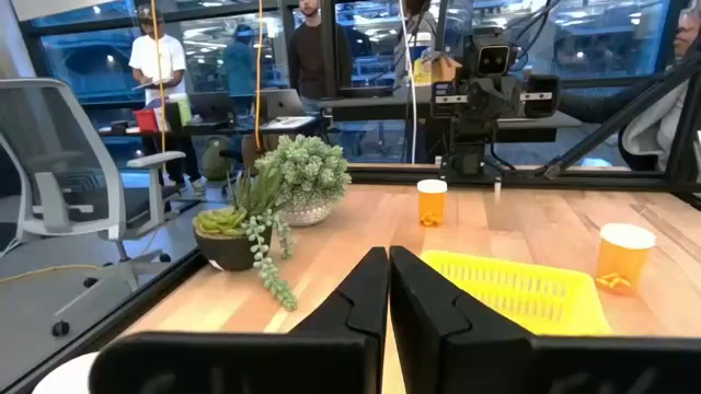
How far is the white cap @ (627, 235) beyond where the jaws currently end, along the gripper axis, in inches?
9.3 in
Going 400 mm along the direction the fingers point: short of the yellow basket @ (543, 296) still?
No
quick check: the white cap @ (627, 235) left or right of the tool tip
Right
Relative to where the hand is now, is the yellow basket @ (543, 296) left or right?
Right
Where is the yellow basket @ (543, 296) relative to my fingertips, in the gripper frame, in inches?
6.8 in to the right, 5.8 in down, 7.5 in forward
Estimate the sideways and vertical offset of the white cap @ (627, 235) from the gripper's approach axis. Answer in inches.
10.8 in to the right, 4.1 in down
